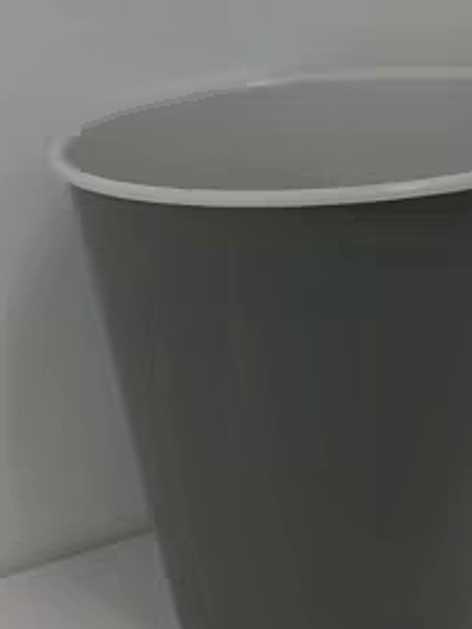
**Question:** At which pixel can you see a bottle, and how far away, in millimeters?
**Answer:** I don't see the bottle anywhere in the frame.

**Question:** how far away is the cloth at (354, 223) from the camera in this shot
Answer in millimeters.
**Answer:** I can't find the cloth in this picture.

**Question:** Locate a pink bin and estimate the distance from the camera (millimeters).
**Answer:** I'd need a view that shows the pink bin, and this one doesn't.

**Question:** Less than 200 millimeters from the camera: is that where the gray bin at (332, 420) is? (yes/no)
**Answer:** No.

